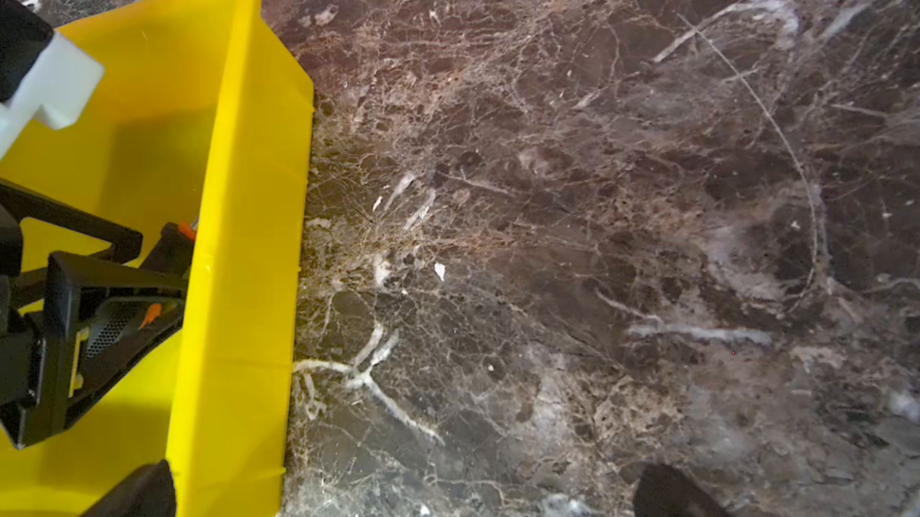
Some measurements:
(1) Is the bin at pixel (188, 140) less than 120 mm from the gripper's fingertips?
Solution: no
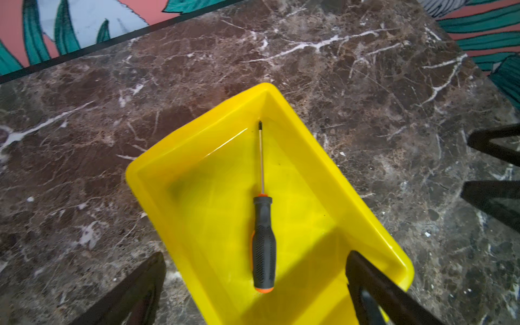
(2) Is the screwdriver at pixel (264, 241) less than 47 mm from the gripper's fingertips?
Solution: no
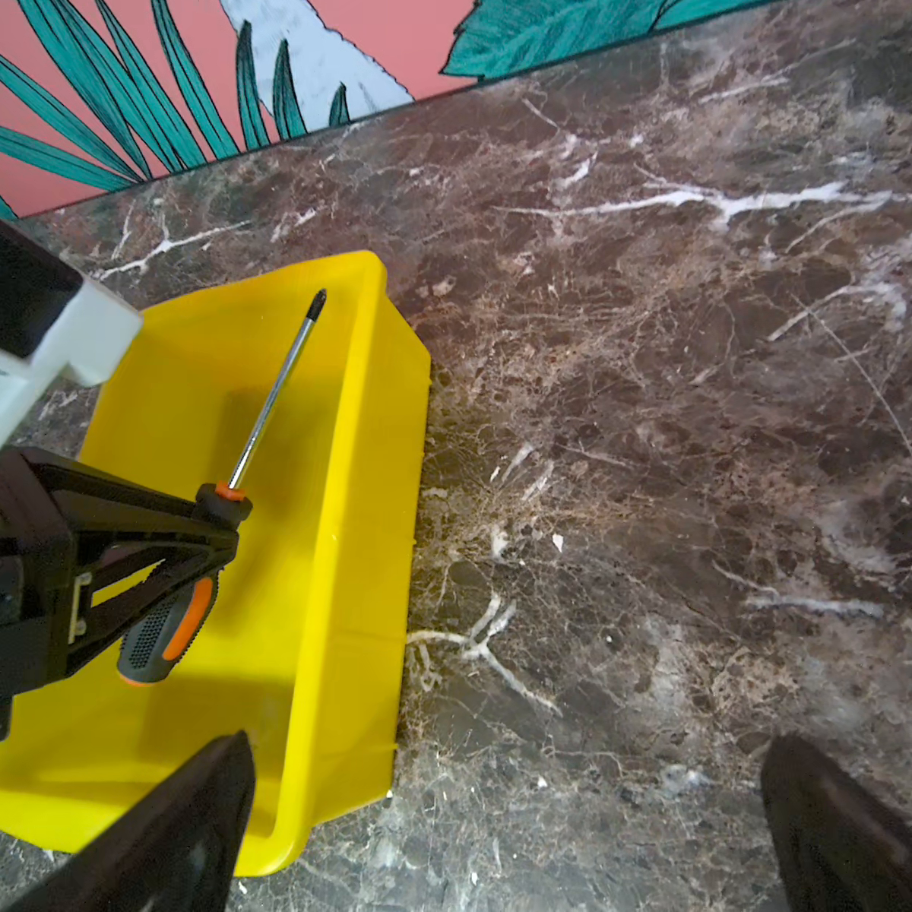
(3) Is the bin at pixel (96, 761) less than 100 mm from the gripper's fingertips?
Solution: no
